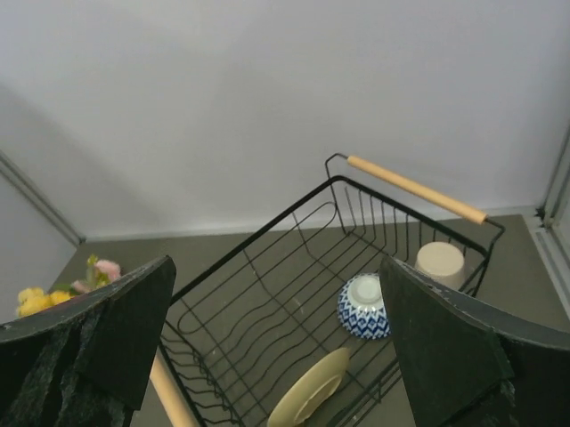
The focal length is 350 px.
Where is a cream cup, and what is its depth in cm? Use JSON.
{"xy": [441, 263], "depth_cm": 48.6}
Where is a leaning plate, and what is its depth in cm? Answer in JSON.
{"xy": [312, 391], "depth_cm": 45.3}
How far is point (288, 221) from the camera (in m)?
0.835
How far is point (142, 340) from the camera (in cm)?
11.6
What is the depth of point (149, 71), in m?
0.636
